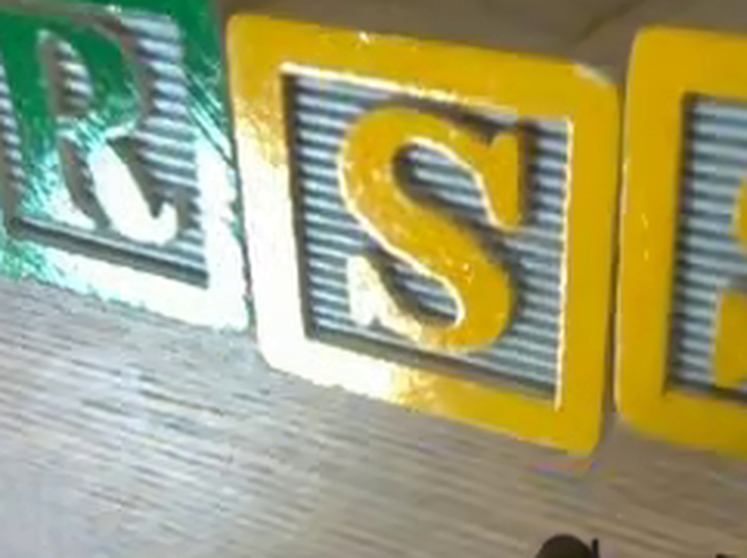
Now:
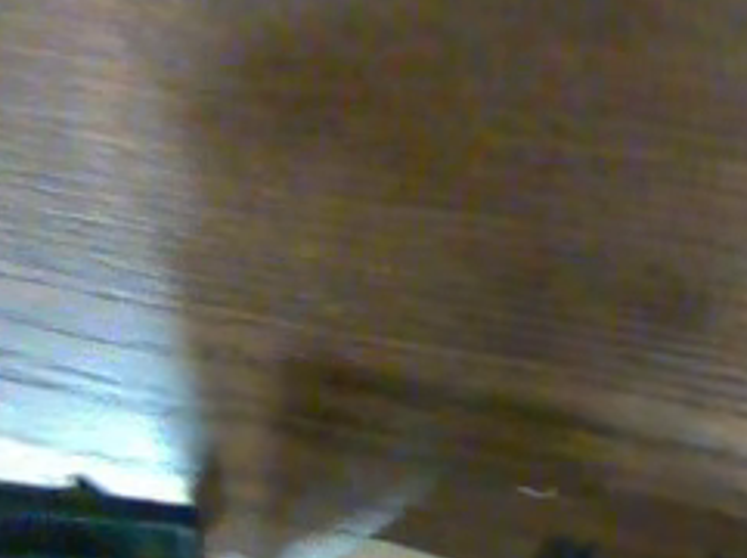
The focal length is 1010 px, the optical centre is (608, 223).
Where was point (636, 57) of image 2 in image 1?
out of view
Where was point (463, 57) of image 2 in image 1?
out of view
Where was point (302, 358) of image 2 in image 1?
out of view
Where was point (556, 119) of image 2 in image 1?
out of view
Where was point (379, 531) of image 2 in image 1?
out of view
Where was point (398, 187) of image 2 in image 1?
out of view
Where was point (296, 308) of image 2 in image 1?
out of view
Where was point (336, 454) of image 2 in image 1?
out of view
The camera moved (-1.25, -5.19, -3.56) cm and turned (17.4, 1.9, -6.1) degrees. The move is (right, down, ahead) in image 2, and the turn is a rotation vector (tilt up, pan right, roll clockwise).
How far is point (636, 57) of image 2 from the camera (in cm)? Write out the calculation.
Same point in image 1: out of view, so can't triangulate
Estimated depth ≈ 12.7 cm
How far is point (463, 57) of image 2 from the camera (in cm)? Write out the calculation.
Same point in image 1: out of view, so can't triangulate
Estimated depth ≈ 13.5 cm
